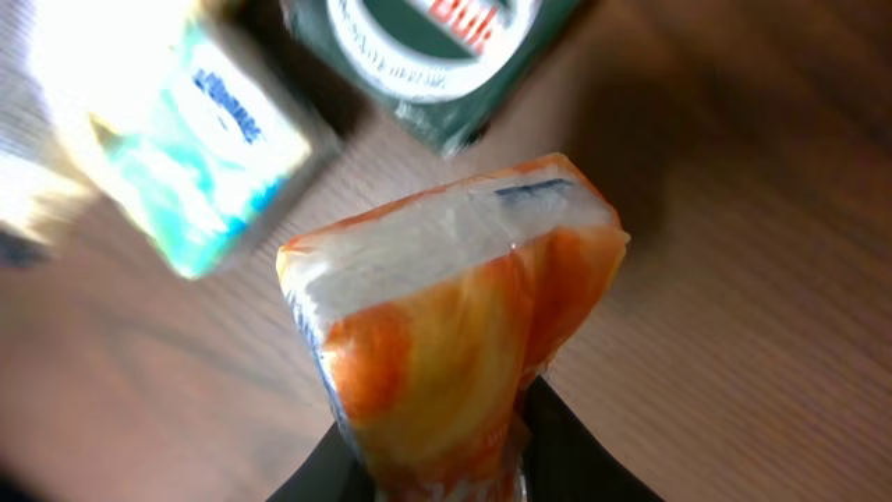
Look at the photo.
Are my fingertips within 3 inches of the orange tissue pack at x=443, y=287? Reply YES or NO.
YES.
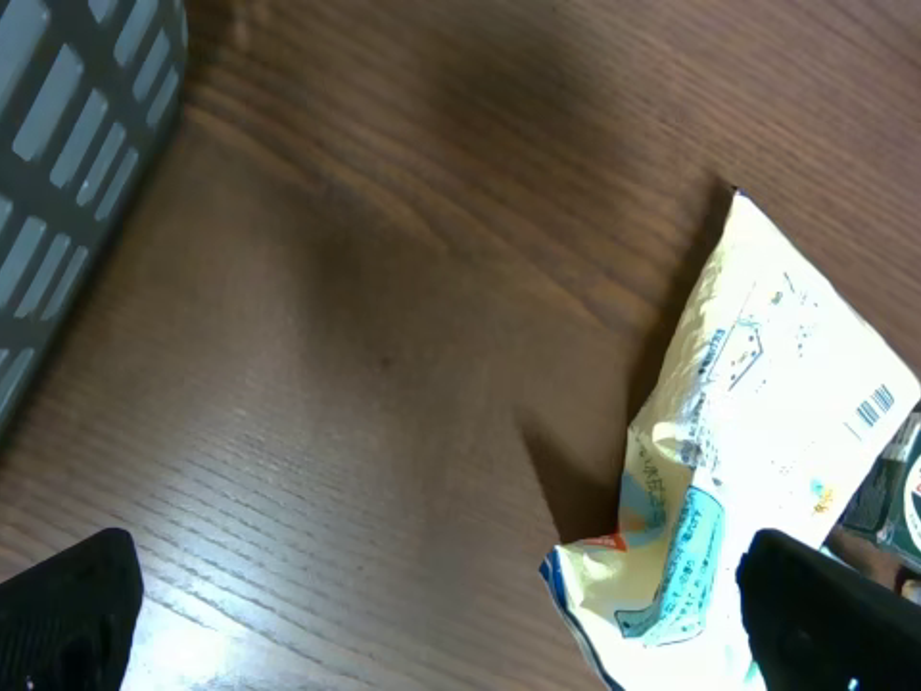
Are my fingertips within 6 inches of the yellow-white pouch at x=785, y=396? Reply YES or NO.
NO.
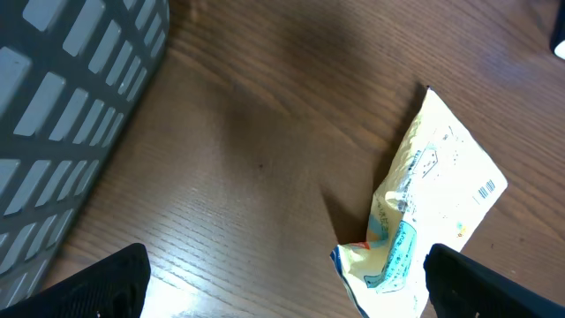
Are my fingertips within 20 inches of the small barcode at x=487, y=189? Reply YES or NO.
YES.
